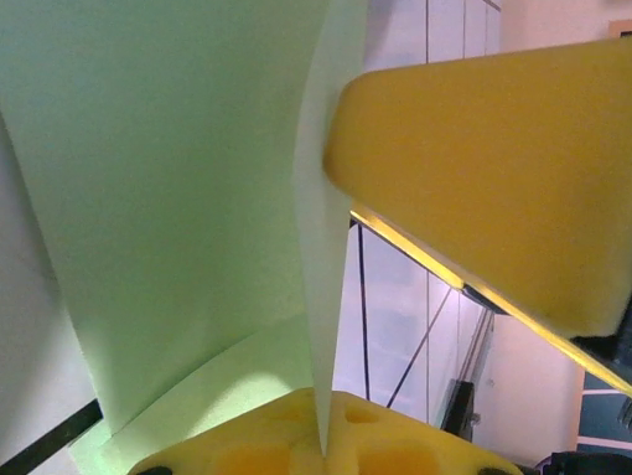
farther from viewpoint point 181,52 vs point 466,305: point 466,305
point 167,331 vs point 599,6 nearer: point 167,331
measured depth of point 300,352 (cm): 13.4
larger camera distance point 599,331 or point 96,414: point 96,414
line length point 181,52 to point 167,331 (cm): 5.3
real distance point 599,331 to point 96,414 (cm): 7.5
